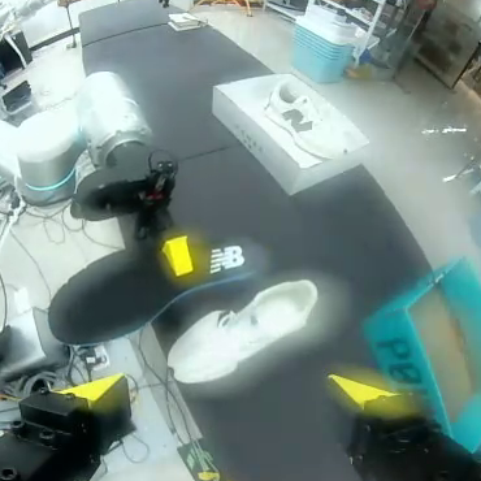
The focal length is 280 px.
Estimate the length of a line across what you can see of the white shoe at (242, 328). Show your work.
True span ≈ 28.1 cm
Opposite edges: (173, 372), (313, 284)
Apparent span = √((313 - 173)² + (372 - 284)²) = 165 px
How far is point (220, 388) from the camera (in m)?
0.494
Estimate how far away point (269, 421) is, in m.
0.479
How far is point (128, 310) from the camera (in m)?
0.259
